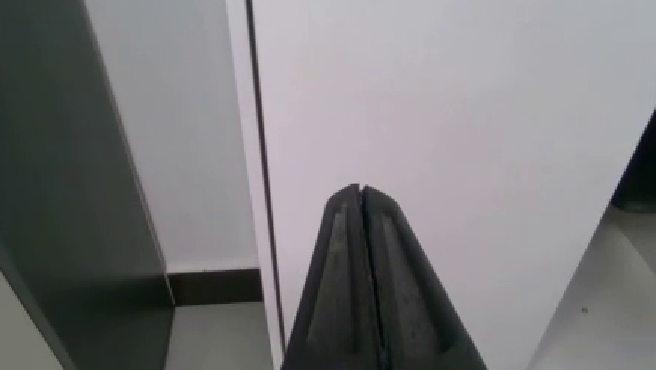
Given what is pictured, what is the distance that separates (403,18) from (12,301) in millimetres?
317

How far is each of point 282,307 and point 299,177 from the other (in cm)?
12.4

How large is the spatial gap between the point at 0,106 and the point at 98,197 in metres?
0.160

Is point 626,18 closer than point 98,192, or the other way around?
point 626,18

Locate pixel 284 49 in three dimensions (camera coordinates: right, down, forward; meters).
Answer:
(-0.021, -0.065, 0.248)

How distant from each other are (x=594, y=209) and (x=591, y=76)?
0.107 m

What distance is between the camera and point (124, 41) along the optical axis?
1.658 ft

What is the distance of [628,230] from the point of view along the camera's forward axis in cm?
66.0

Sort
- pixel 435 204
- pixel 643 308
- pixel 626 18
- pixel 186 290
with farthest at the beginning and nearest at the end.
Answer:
1. pixel 186 290
2. pixel 643 308
3. pixel 435 204
4. pixel 626 18

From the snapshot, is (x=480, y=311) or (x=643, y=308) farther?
(x=643, y=308)

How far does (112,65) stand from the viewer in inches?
20.39

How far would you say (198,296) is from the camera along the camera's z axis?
736 millimetres

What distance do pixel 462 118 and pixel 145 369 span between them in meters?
0.487

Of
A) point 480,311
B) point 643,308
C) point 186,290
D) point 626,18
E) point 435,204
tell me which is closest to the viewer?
point 626,18

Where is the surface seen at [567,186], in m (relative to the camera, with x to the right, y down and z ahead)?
(0.155, 0.001, 0.329)

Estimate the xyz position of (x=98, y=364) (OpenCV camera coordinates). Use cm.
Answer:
(-21.3, 16.7, 45.2)

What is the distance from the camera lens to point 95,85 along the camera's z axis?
19.28 inches

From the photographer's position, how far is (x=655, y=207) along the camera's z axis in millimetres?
405

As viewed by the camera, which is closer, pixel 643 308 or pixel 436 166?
pixel 436 166

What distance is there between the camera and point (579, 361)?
20.80 inches

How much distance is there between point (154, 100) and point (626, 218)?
0.605 meters

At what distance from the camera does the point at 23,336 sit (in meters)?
0.367

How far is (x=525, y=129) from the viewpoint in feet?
0.971
